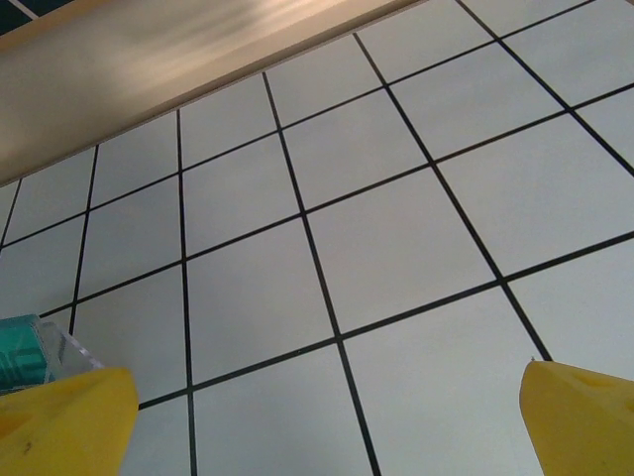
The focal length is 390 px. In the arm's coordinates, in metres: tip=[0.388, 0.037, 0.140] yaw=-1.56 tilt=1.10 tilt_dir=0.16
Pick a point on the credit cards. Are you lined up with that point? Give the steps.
Credit cards: pixel (17, 355)
Going straight down, the gripper lands at: (400, 453)
Error right in the image ≈ -0.199 m
Error up in the image ≈ 0.051 m
Image right, in the arm's axes = (cos(yaw), sin(yaw)) = (cos(-1.56), sin(-1.56)) = (0.011, -1.000)
Image up, in the arm's axes = (-sin(yaw), cos(yaw)) = (1.000, 0.011)
Move = error right · image right + error up · image up = -0.199 · (0.011, -1.000) + 0.051 · (1.000, 0.011) = (0.049, 0.200) m
Goal = tip + move = (0.388, 0.037) + (0.049, 0.200) = (0.437, 0.237) m
Length of the move = √(0.049² + 0.200²) = 0.206 m
Lined up (within 0.02 m)? 0.206 ≥ 0.02, so no
